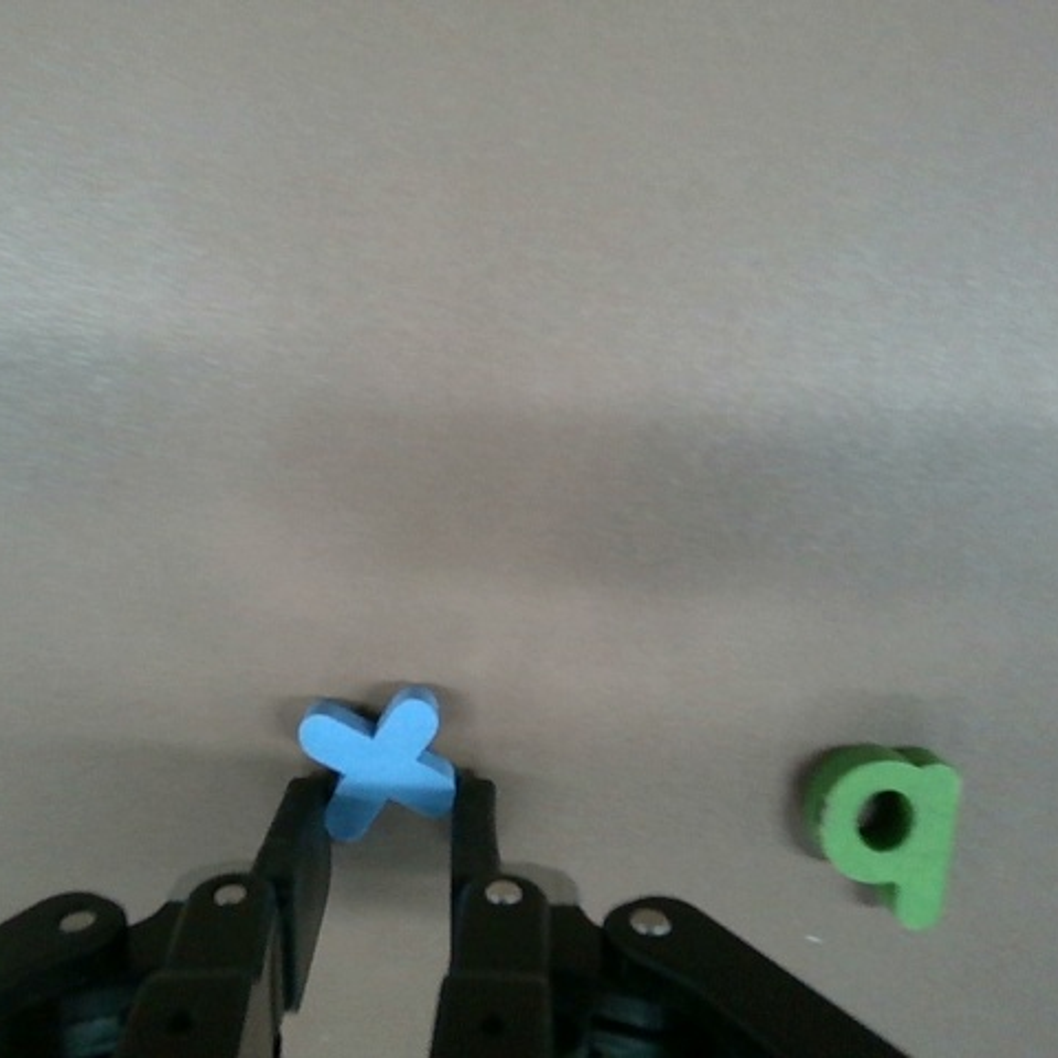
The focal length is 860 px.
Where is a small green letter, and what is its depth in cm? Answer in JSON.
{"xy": [882, 805], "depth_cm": 15.8}
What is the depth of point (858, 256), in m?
0.144
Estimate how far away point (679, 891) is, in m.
0.163
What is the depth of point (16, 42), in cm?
13.9
